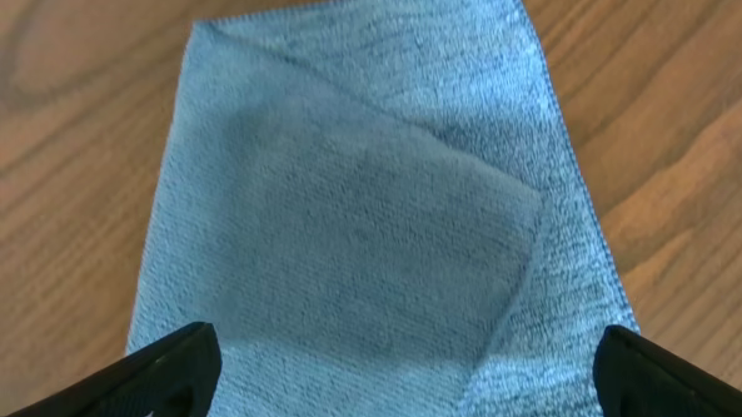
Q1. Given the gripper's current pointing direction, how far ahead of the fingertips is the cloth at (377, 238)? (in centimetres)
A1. 6.0 centimeters

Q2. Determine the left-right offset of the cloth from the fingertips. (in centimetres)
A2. left: 0.9 centimeters

